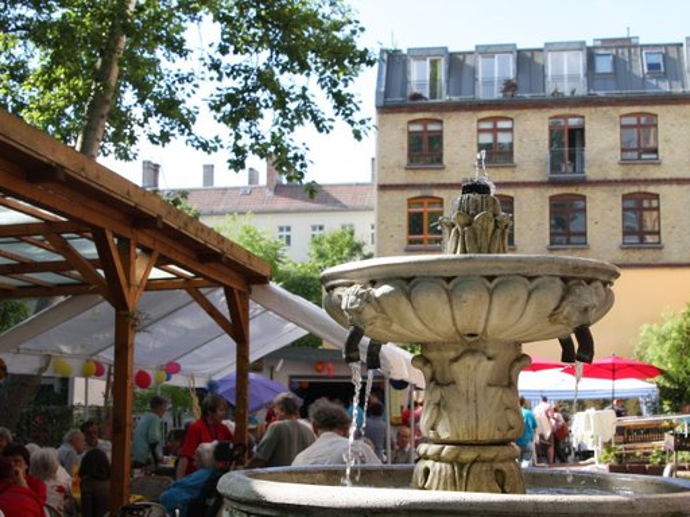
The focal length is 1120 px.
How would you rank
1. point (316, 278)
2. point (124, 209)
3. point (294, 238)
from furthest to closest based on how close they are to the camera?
point (294, 238) → point (316, 278) → point (124, 209)

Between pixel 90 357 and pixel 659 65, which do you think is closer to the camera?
pixel 90 357

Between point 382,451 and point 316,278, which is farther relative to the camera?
point 316,278

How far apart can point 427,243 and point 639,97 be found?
9.36 meters

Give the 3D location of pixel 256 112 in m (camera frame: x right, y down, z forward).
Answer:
(-1.42, -2.35, 18.14)

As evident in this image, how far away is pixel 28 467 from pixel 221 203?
70.5 m

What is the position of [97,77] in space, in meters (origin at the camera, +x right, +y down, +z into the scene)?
(-3.48, -2.55, 15.89)

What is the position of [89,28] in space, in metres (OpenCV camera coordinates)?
(-3.60, -3.24, 15.91)

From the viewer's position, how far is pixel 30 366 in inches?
575

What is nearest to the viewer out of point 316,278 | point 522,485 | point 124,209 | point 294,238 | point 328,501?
point 328,501

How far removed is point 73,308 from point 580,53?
32954 mm

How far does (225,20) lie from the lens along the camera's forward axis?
17.8 metres

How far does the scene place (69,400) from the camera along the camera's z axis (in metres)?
26.1

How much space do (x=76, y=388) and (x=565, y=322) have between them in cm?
2987

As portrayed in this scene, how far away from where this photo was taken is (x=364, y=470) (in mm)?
6983

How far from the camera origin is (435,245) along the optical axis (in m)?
40.8

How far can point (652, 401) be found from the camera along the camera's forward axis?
3307 centimetres

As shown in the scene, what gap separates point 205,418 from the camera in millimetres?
11751

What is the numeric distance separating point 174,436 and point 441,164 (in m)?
26.6

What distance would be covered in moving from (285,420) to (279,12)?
31.5ft

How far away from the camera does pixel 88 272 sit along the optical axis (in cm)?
1020

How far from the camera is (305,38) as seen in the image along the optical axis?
711 inches
